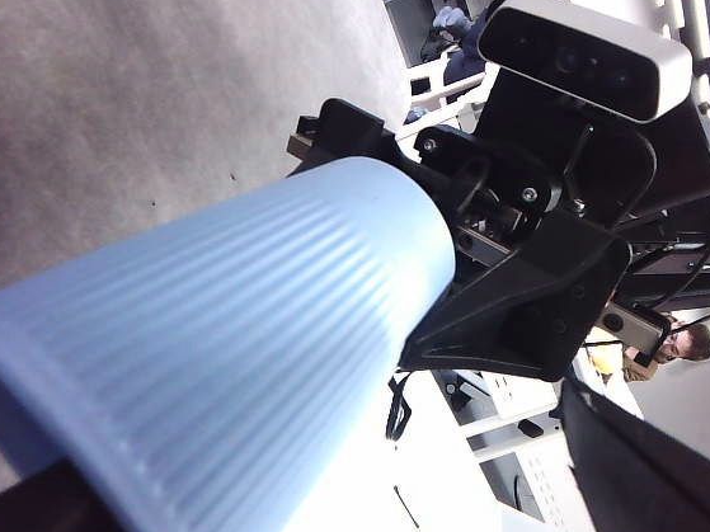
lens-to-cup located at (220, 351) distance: 3.5 in
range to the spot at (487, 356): 7.2 in
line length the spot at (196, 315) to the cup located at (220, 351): 0.3 in
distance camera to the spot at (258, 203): 5.0 in
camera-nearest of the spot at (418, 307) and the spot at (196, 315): The spot at (196, 315)
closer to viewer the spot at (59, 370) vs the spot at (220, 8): The spot at (59, 370)
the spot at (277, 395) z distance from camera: 3.6 in
